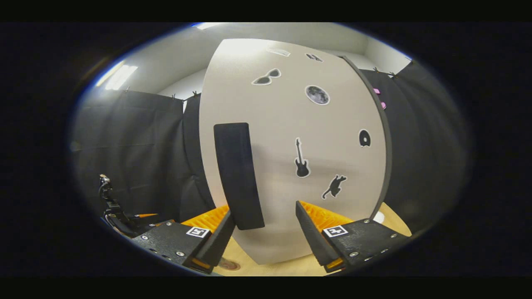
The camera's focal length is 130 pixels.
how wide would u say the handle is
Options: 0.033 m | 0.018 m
0.033 m
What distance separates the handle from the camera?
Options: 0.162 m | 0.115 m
0.115 m
